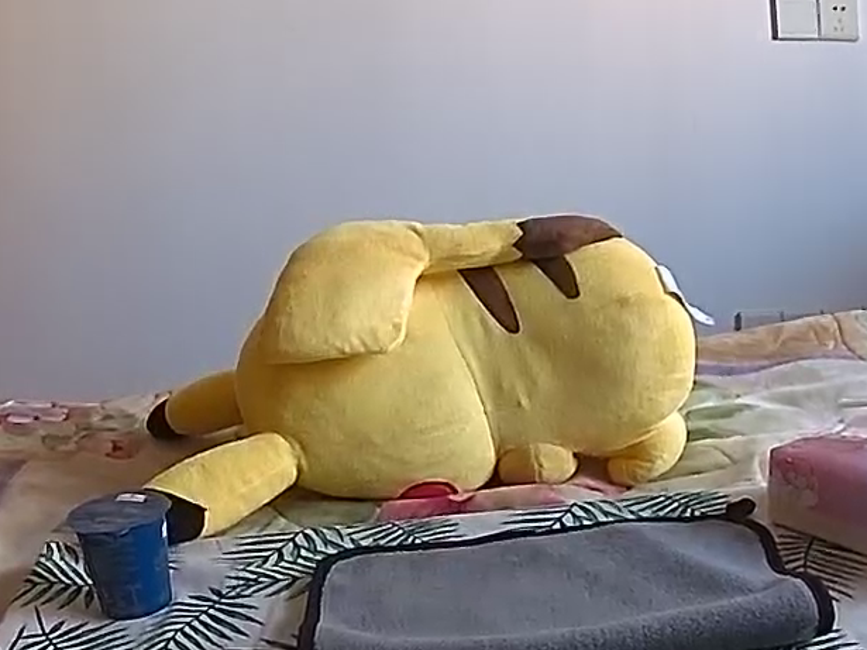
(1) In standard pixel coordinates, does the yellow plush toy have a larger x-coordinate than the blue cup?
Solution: Yes.
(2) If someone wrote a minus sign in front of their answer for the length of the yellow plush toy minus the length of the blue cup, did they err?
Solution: Yes.
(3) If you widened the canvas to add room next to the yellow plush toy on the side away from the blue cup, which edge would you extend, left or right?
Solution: Right.
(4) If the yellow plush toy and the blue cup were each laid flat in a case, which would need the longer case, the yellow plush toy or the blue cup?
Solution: The yellow plush toy.
